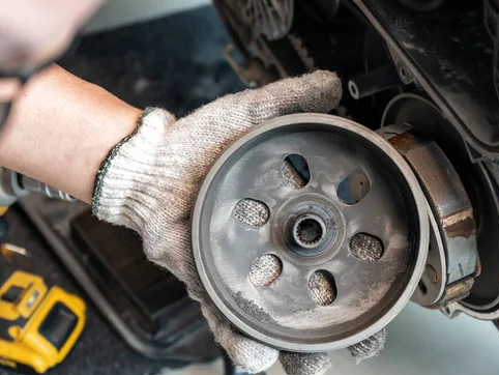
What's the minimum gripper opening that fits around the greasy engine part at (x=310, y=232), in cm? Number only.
13.6

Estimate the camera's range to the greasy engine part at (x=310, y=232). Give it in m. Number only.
0.563

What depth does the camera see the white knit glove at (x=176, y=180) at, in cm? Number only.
57.0

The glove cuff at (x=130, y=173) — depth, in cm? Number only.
57.3

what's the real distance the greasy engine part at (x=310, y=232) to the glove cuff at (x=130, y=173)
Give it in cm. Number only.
11.2

